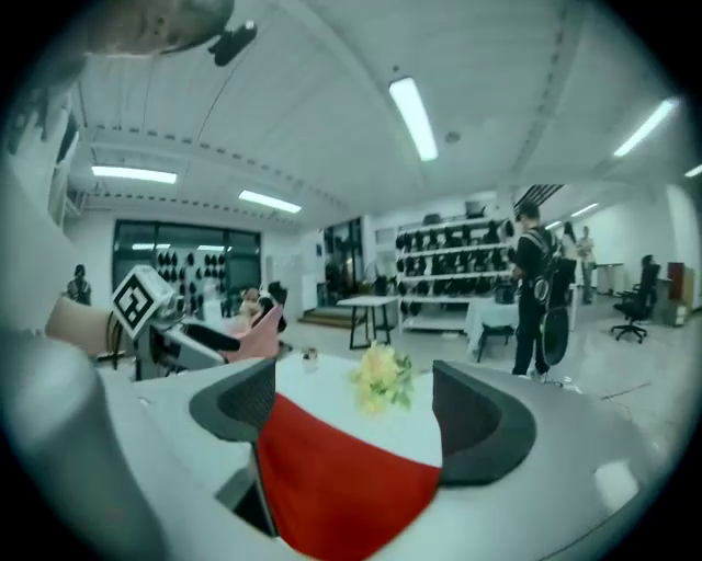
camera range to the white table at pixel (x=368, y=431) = 0.26 metres
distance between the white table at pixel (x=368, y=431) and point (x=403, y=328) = 2.99 metres
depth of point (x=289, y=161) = 2.12 metres
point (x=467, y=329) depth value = 1.97 metres
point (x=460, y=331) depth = 2.56 metres
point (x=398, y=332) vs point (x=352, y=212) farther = point (x=352, y=212)
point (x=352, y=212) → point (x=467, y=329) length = 3.56 metres
